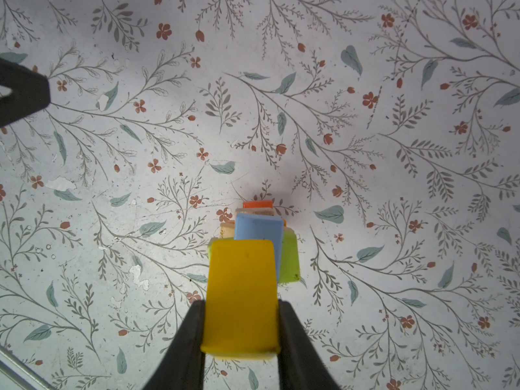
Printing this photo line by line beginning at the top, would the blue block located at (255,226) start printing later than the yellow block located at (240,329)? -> No.
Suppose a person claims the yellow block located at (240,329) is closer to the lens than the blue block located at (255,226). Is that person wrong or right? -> Right.
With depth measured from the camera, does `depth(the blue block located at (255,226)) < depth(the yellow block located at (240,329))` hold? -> No.
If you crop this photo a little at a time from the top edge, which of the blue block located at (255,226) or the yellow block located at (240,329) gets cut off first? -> The blue block.
